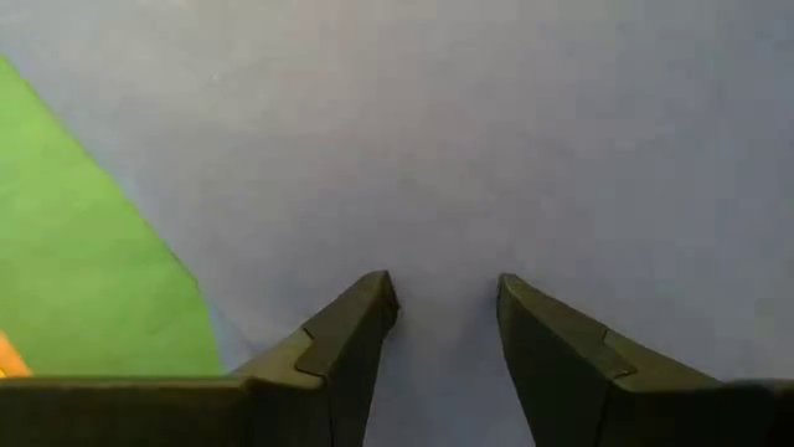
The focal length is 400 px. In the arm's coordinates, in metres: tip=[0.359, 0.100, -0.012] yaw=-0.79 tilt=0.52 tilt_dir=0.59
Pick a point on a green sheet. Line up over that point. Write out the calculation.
Green sheet: at (87, 250)
Going straight down, the gripper lands at: (437, 297)
Offset right in the picture ≈ -0.091 m
Offset up in the picture ≈ 0.012 m
Picture right, in the arm's axes = (cos(yaw), sin(yaw)) = (cos(-0.79), sin(-0.79)) = (0.704, -0.710)
Picture up, in the arm's axes = (-sin(yaw), cos(yaw)) = (0.710, 0.704)
Move = offset right × picture right + offset up × picture up = -0.091 × (0.704, -0.710) + 0.012 × (0.710, 0.704) = (-0.056, 0.073) m
Target = tip + move = (0.359, 0.100) + (-0.056, 0.073) = (0.303, 0.173) m
Distance to move = √((-0.056)² + 0.073²) = 0.092 m
Lined up before the move (within 0.02 m)? 0.092 ≥ 0.02, so no
